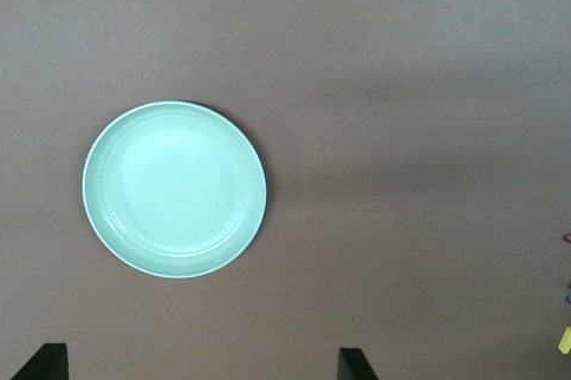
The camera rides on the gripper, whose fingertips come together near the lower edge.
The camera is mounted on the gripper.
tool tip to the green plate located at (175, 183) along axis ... 0.356 meters
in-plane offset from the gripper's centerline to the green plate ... left: 0.055 meters, up: 0.047 meters
